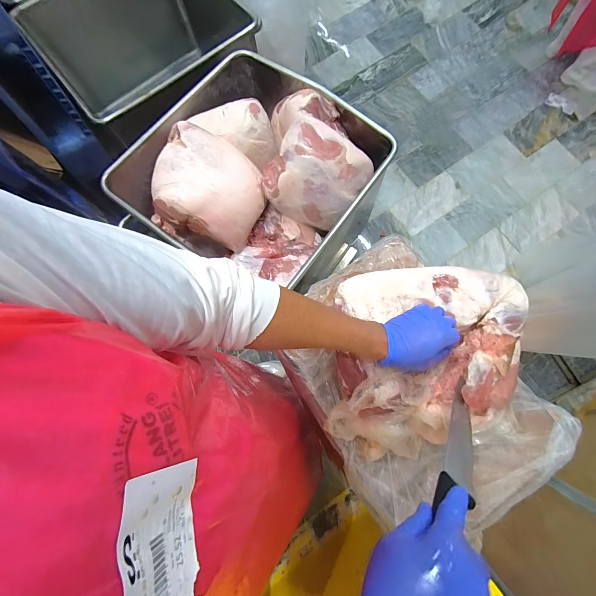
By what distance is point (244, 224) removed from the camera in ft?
2.876

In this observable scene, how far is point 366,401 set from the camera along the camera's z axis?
513 millimetres

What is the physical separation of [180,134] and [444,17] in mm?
1866

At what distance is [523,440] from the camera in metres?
0.577

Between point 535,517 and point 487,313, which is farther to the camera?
point 535,517

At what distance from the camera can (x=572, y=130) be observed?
1439 millimetres

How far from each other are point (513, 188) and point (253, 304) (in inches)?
65.87

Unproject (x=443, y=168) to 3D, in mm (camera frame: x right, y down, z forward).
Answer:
(764, -668, 1522)

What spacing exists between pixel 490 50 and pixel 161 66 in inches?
67.52

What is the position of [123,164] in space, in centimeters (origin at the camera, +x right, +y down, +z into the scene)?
(-51.5, -39.5, 92.2)

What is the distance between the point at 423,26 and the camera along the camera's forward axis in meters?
1.605

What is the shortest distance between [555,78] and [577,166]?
48.7 cm

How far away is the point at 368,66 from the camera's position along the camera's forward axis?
5.557 feet

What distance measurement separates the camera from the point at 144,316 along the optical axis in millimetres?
249

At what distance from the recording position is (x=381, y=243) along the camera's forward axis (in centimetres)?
72.6

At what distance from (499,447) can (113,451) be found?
0.705 m

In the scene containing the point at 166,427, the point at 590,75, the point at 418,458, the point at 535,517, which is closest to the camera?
the point at 166,427

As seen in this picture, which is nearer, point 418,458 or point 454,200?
point 418,458

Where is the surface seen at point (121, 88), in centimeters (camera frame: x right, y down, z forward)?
(-82.2, -97.6, 145.7)

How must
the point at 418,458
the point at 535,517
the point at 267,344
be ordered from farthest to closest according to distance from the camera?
the point at 535,517 → the point at 418,458 → the point at 267,344

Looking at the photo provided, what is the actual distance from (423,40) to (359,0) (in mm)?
471

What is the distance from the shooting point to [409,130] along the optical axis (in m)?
1.584

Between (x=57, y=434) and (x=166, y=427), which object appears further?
(x=166, y=427)
